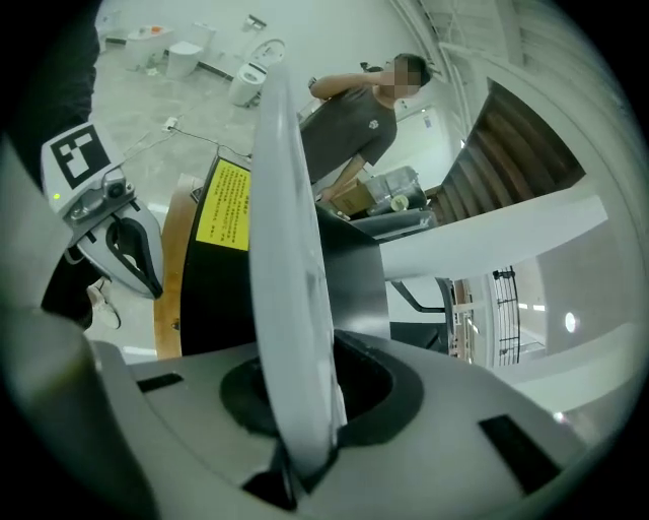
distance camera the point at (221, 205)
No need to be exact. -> roughly 114 mm
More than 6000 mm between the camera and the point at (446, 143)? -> no
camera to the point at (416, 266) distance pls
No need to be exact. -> roughly 1048 mm
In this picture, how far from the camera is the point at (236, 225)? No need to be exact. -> roughly 122 mm
